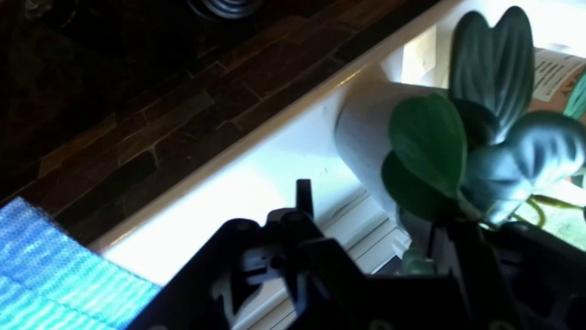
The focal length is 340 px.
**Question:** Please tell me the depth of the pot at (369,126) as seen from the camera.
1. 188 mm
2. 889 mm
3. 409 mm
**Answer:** 1. 188 mm

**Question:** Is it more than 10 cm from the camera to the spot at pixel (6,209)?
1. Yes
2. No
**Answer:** 1. Yes

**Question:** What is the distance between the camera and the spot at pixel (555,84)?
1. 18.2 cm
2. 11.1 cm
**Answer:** 1. 18.2 cm

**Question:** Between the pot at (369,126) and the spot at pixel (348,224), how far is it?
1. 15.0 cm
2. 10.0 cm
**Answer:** 2. 10.0 cm

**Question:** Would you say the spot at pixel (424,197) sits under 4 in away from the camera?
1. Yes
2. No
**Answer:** 2. No

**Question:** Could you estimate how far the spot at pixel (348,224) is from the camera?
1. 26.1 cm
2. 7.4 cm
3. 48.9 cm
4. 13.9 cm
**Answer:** 1. 26.1 cm

